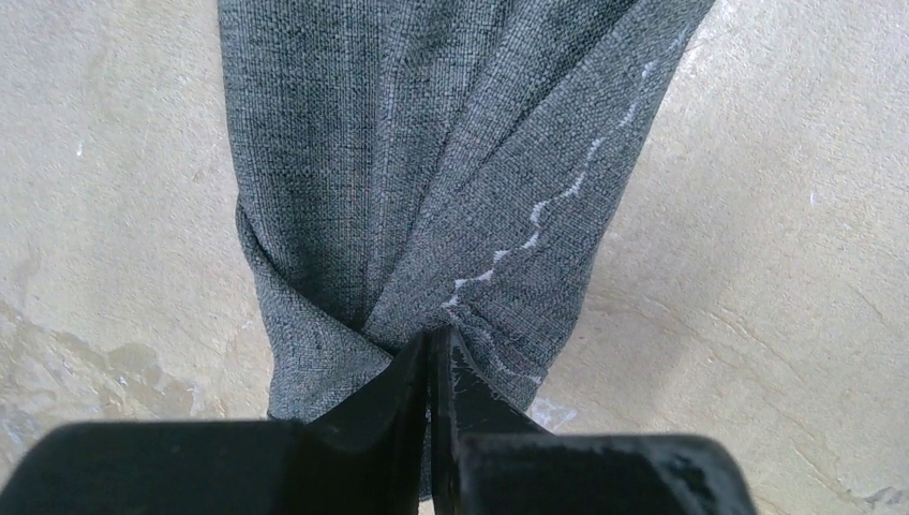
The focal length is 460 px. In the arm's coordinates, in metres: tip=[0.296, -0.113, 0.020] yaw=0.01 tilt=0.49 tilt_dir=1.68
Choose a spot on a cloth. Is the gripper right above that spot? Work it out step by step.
Cloth: at (440, 120)
Where the gripper would land: (440, 323)
Offset right in the picture ≈ 0.002 m
Offset up in the picture ≈ 0.068 m
Picture right, in the arm's axes = (cos(yaw), sin(yaw)) = (cos(0.01), sin(0.01)) = (1.000, 0.010)
Picture up, in the arm's axes = (-sin(yaw), cos(yaw)) = (-0.010, 1.000)
Move = offset right × picture right + offset up × picture up = 0.002 × (1.000, 0.010) + 0.068 × (-0.010, 1.000) = (0.001, 0.068) m
Goal = tip + move = (0.296, -0.113) + (0.001, 0.068) = (0.297, -0.045) m
Length of the move = √(0.001² + 0.068²) = 0.068 m
Lined up (within 0.02 m)? 0.068 ≥ 0.02, so no
